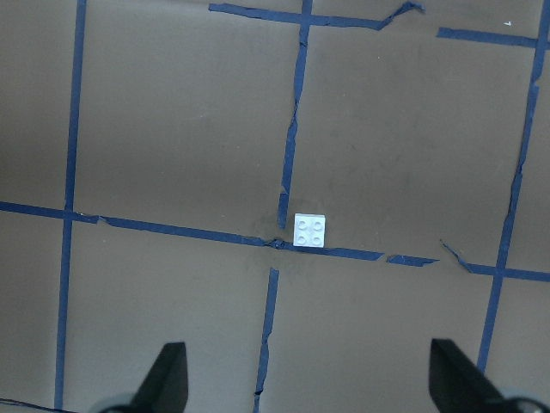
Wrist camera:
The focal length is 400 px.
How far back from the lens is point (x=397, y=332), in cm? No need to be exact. around 44 cm
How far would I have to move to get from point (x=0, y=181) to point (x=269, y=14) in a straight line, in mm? around 353 mm
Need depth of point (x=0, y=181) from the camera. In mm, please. around 452 mm
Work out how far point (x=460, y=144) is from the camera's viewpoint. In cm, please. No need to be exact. around 42 cm
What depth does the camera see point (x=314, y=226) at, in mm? around 412 mm
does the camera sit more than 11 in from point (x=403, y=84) yes
